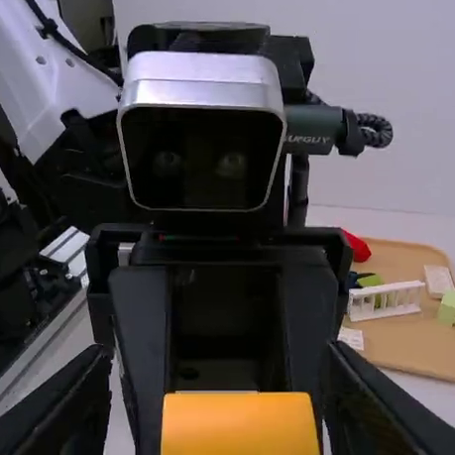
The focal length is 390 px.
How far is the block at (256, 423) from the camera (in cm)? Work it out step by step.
Real size: about 3.1 cm
Edges: (162, 423), (314, 423)
Apparent size = 314 - 162 = 152 px
Depth = focal length * real size / apparent size = 390 * 3.1 / 152 = 8.0 cm
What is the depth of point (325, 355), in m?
0.092
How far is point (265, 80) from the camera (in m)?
0.099
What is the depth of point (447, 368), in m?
0.425
